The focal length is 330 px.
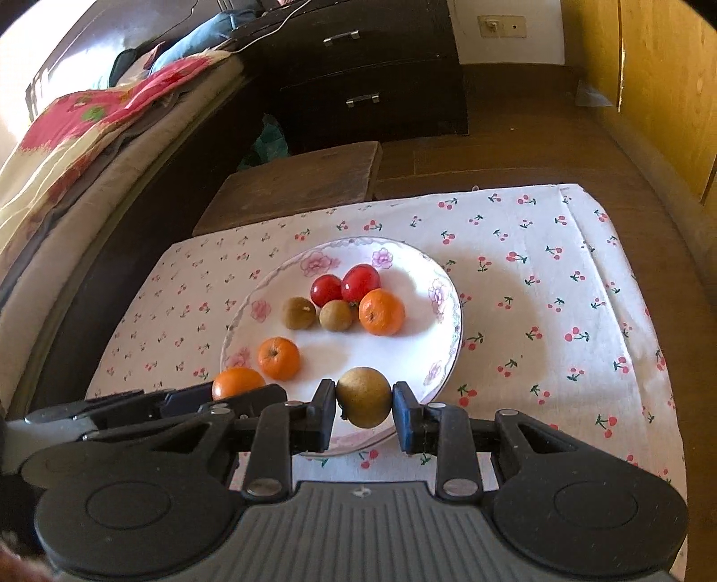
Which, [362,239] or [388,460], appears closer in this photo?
[388,460]

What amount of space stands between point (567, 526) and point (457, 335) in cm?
16.4

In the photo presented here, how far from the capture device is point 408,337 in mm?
243

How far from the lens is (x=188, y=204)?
0.566 m

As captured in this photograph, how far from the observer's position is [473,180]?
2.392 ft

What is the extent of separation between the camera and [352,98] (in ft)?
2.586

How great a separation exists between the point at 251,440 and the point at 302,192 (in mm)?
392

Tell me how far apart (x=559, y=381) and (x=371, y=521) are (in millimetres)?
196

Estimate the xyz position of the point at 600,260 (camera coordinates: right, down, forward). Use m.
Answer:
(0.204, -0.044, 0.231)

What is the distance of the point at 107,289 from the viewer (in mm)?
388

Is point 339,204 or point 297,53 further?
point 297,53

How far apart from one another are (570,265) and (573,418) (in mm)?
132

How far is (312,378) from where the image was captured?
0.249 meters

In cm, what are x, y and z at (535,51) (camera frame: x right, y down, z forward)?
(64.4, -96.4, 82.8)

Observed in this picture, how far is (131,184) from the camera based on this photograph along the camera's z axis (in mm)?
433

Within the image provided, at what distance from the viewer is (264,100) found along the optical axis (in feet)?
2.620
